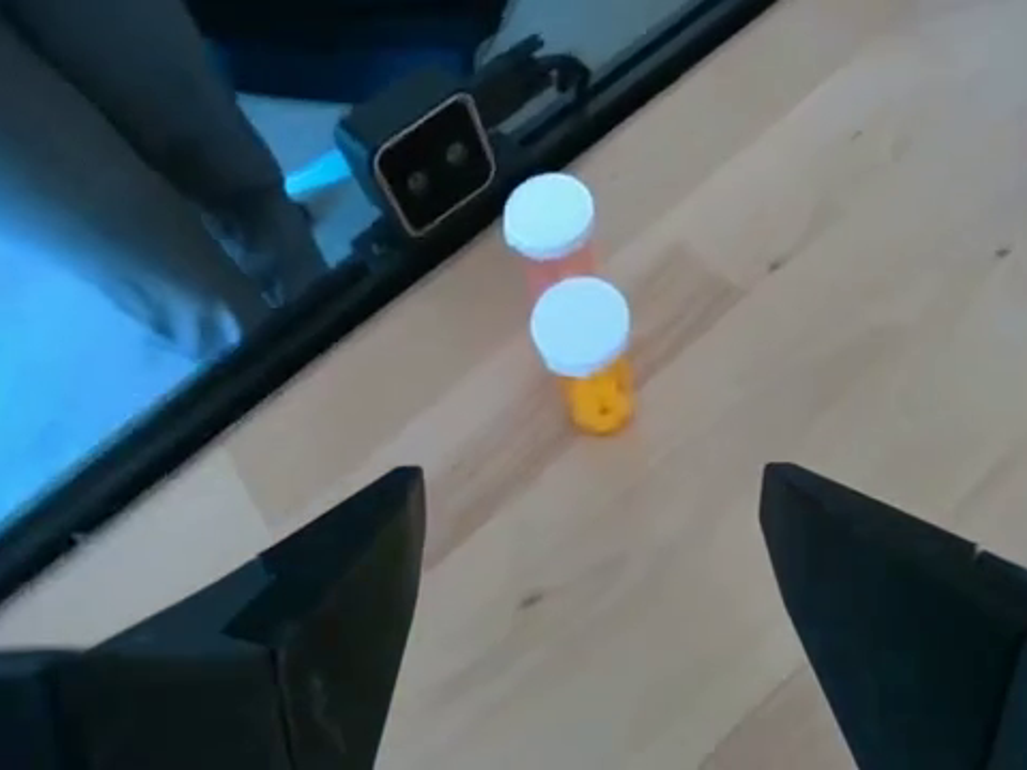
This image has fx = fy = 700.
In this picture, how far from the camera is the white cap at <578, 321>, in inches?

7.3in

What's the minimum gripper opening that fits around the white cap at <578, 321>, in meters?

0.027m

